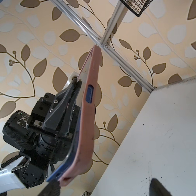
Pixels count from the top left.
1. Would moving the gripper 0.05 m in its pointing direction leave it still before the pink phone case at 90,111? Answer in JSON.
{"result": false}
